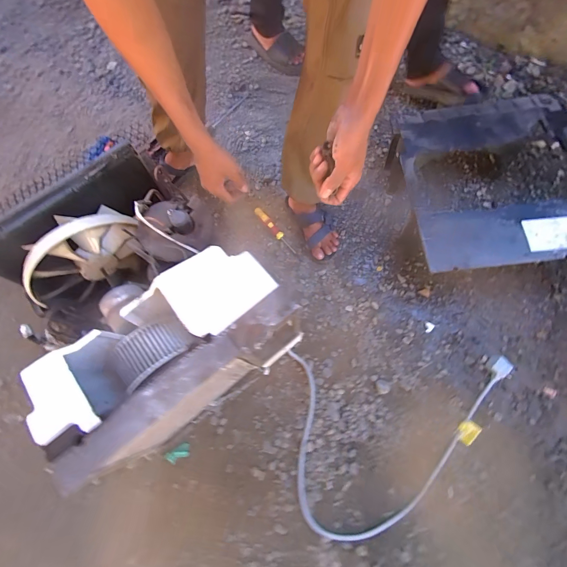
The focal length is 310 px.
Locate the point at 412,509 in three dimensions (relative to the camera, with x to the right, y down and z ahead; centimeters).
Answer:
(28.8, 50.5, 69.6)

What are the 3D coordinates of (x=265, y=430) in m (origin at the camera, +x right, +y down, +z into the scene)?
(-0.044, 0.359, 0.765)

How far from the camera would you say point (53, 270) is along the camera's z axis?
0.665m

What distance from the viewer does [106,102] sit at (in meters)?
1.139

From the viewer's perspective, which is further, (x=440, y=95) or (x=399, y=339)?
(x=440, y=95)

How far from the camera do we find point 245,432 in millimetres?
768

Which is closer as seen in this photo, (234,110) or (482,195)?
(482,195)

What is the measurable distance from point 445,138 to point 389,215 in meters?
0.244

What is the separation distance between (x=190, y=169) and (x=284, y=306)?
2.231 feet

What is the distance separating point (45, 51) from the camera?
4.045 ft

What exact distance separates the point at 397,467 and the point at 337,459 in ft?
0.451

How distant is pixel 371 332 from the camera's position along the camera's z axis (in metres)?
0.838

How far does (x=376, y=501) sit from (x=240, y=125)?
1166mm

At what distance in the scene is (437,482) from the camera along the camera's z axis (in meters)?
0.716

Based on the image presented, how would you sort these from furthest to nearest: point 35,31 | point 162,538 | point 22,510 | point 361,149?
point 35,31
point 22,510
point 162,538
point 361,149

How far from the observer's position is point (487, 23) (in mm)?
1086

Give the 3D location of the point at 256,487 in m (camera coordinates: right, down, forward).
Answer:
(-0.062, 0.475, 0.725)

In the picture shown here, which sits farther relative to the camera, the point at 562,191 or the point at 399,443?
the point at 562,191

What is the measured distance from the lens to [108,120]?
1.110m

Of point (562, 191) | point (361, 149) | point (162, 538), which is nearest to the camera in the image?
point (361, 149)

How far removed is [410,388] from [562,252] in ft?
1.514

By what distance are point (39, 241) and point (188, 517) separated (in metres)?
0.683

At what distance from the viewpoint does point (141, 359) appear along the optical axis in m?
0.587
